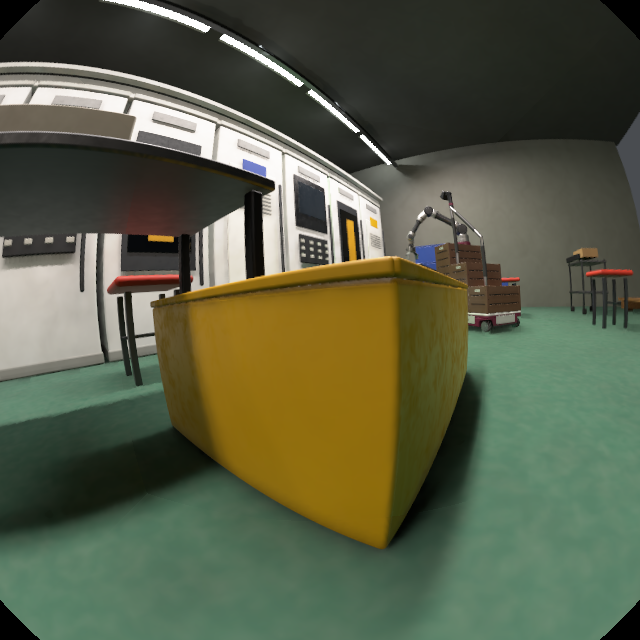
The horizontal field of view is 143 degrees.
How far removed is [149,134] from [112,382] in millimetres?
2155

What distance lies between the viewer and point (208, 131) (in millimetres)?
2062

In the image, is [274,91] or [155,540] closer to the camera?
[155,540]

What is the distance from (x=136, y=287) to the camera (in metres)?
1.03

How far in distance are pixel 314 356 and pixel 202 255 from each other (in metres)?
2.20

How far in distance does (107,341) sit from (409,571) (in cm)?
218.3

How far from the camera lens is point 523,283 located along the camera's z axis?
4.33 m

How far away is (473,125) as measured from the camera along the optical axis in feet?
12.03

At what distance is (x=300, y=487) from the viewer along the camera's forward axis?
0.32 meters

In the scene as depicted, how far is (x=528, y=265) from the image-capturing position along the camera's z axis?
4.21 m

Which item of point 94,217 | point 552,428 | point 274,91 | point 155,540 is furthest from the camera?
point 274,91

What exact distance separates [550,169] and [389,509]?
7.08 metres

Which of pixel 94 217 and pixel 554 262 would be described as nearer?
pixel 94 217

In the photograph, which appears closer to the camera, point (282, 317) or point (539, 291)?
point (282, 317)

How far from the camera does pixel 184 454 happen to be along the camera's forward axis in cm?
50.3

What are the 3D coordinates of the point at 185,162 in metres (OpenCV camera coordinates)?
(-0.308, -0.361, 0.453)

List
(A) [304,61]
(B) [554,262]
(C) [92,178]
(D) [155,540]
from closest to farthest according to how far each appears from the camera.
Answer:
1. (D) [155,540]
2. (C) [92,178]
3. (A) [304,61]
4. (B) [554,262]

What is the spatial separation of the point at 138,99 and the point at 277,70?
2322 millimetres

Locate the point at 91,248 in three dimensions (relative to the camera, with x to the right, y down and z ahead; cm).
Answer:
(-173.4, -54.3, 134.3)

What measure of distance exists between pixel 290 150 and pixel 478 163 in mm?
4599

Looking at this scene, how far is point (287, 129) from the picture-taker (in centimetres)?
428.1

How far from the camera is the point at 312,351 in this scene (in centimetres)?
27.7

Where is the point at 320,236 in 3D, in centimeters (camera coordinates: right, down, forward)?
(0.7, -124.2, 367.7)
